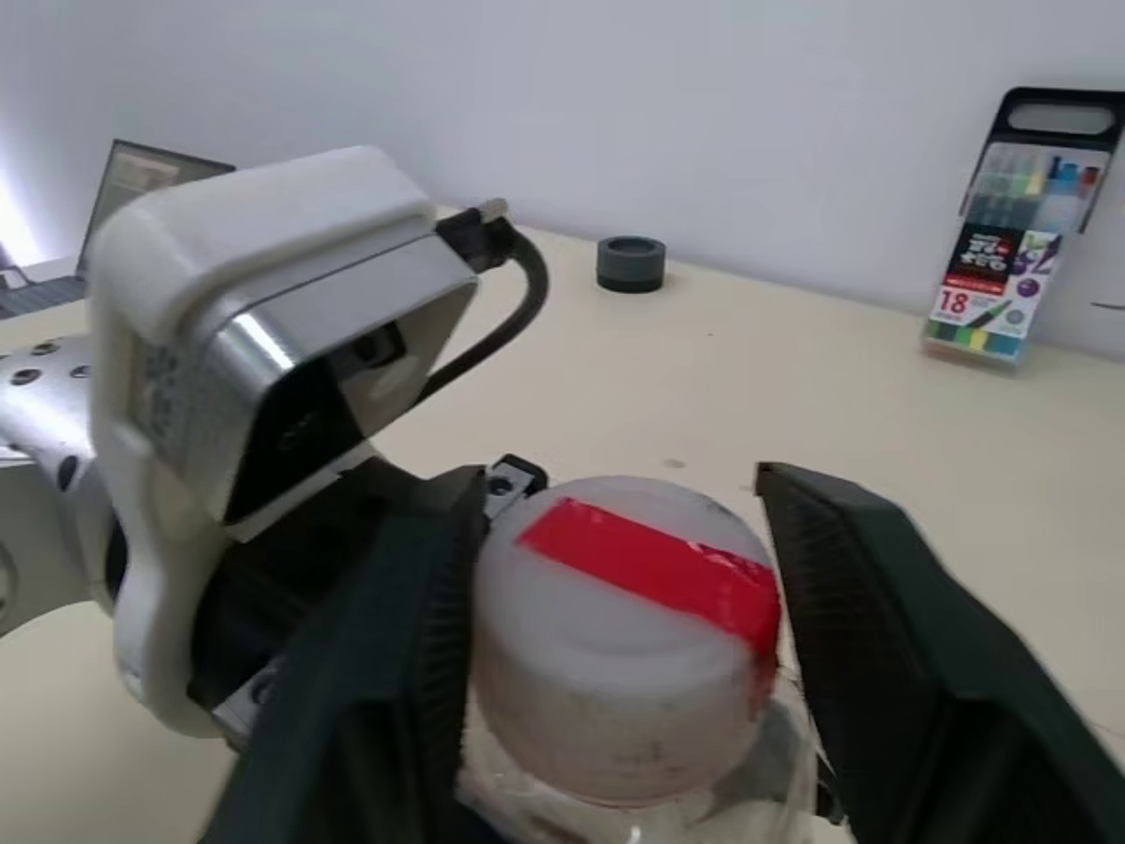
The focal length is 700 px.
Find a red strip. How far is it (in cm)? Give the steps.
Pixel: (721, 588)
Endpoints: (554, 507), (778, 628)
Span in the image = √((778 - 554)² + (628 - 507)²) = 255 px
Physical span ≈ 3.3 cm
Distance from the camera = focal length × physical span / span in the image = 700 × 3.3 / 255 = 9.1 cm
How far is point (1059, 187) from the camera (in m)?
0.485
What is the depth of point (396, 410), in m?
0.136
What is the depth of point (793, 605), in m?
0.090
